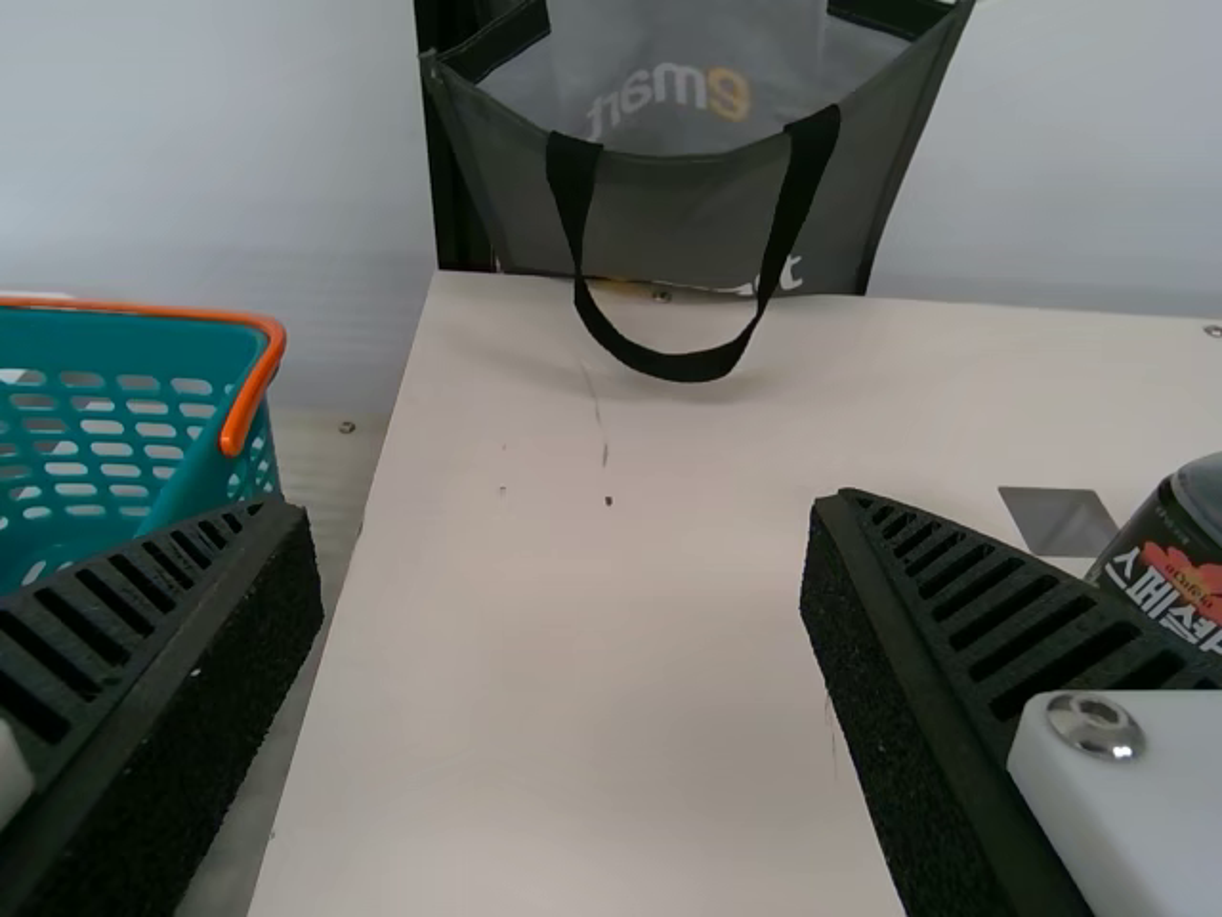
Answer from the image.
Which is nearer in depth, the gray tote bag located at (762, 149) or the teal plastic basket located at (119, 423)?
gray tote bag
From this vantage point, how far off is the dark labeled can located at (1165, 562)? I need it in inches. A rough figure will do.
11
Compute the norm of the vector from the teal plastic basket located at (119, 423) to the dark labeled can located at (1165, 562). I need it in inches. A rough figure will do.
22
